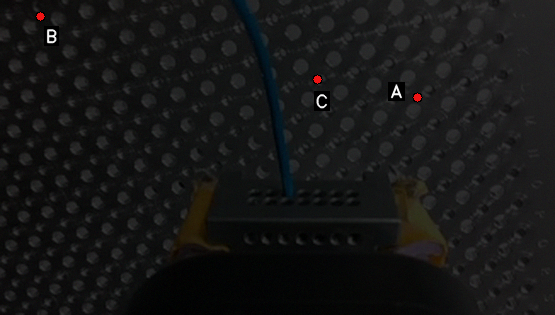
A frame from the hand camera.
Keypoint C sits 33.5 centimetres from the camera.
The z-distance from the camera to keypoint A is 32.5 centimetres.
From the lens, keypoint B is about 33.7 centimetres away.
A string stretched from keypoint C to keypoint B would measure 18.0 centimetres.
